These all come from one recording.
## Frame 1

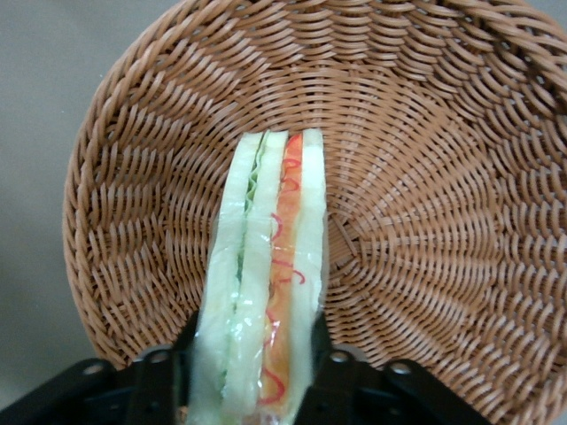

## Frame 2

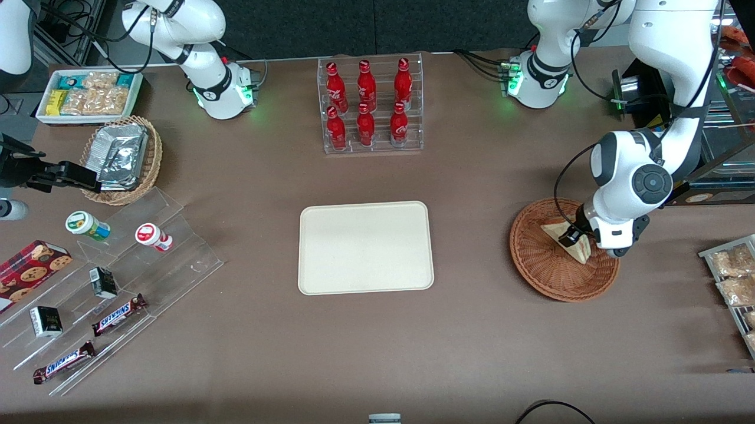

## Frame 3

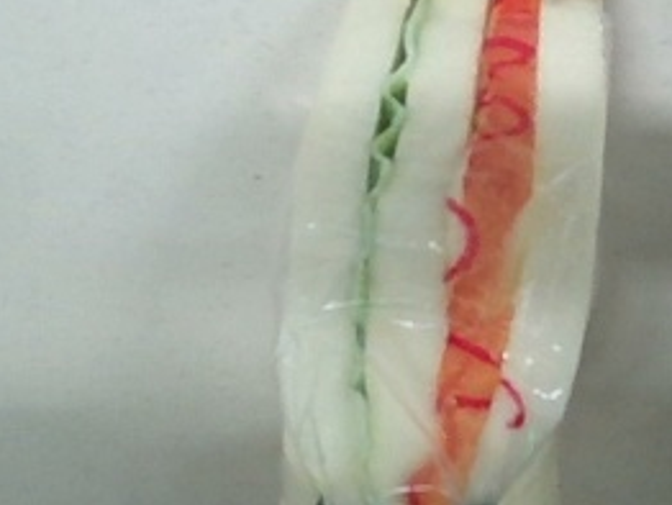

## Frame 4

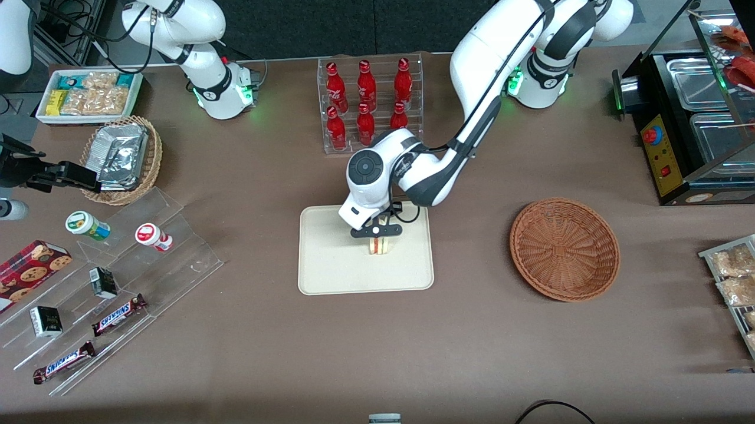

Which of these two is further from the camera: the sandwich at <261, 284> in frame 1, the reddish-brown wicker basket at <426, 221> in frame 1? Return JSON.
{"result": "reddish-brown wicker basket"}

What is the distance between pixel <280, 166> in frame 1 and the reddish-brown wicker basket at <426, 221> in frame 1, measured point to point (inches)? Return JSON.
{"result_in": 4.0}

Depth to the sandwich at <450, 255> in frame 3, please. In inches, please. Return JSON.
{"result_in": 5.6}

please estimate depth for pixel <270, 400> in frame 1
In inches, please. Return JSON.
{"result_in": 4.9}

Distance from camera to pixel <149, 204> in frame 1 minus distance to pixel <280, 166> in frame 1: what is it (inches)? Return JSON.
{"result_in": 2.1}

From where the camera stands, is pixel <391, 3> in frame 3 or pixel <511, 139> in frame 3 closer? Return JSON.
{"result": "pixel <511, 139> in frame 3"}

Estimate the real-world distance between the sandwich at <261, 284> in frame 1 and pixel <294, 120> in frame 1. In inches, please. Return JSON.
{"result_in": 4.4}

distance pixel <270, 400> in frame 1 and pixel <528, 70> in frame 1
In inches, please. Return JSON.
{"result_in": 7.1}

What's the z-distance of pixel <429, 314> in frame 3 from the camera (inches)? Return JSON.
{"result_in": 5.4}

